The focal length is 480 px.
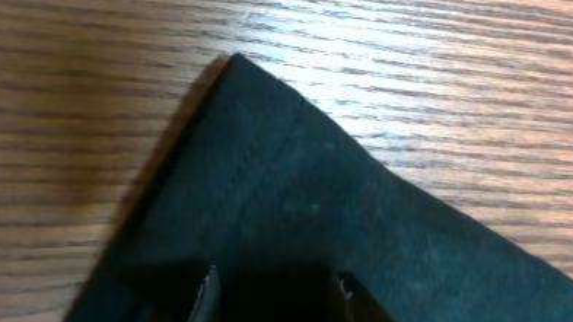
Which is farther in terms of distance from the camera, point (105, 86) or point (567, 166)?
point (567, 166)

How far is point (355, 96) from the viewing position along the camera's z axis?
0.124m

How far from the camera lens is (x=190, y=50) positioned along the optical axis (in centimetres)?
11.4

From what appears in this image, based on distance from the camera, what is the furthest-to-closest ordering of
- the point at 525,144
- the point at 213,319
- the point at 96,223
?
the point at 525,144, the point at 96,223, the point at 213,319

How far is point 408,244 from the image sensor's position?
12.7cm

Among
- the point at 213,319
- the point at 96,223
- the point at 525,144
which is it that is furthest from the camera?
the point at 525,144

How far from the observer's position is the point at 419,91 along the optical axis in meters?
0.127

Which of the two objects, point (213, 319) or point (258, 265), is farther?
point (258, 265)

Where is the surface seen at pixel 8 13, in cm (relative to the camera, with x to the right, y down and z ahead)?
(-6.4, -3.4, 10.5)

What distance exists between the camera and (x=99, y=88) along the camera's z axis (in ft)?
0.365

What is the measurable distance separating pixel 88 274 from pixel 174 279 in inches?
0.87

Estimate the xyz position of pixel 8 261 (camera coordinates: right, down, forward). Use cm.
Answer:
(-6.6, 2.4, 11.3)

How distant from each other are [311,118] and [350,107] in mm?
13

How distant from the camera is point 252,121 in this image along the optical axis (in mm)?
114

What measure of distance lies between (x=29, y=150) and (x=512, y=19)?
0.130m

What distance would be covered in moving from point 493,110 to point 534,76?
1.6 cm

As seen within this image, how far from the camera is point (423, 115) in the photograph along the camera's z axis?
5.06 inches

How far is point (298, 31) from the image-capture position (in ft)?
0.389

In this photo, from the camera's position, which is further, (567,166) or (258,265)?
(567,166)

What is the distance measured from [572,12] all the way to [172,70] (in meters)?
0.113

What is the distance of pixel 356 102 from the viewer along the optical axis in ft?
0.408

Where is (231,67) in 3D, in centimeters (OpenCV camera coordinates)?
(-1.4, -2.3, 11.5)

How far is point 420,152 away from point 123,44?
0.082 m
